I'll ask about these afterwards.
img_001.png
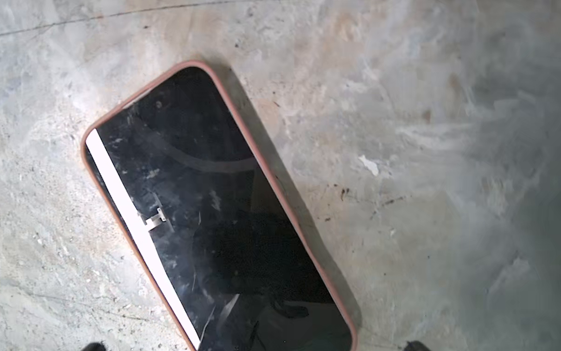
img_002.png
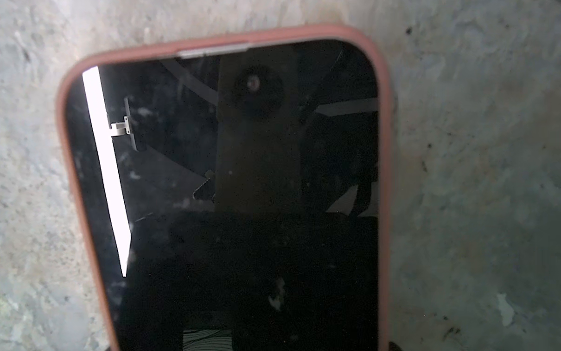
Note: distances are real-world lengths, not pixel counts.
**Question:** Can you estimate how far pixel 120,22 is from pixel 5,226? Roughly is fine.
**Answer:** roughly 6 centimeters

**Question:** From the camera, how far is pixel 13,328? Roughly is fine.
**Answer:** roughly 9 centimeters

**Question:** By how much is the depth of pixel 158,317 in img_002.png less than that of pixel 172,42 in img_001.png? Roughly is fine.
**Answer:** 7 centimeters

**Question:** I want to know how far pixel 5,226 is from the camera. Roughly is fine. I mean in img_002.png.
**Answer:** roughly 8 centimeters

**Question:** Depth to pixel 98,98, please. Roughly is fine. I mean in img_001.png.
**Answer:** roughly 15 centimeters

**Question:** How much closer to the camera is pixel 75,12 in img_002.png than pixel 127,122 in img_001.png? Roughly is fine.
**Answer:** 7 centimeters

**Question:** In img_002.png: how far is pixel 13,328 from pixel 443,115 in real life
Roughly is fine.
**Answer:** roughly 13 centimeters

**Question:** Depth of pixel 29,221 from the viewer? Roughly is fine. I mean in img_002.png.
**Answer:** roughly 8 centimeters

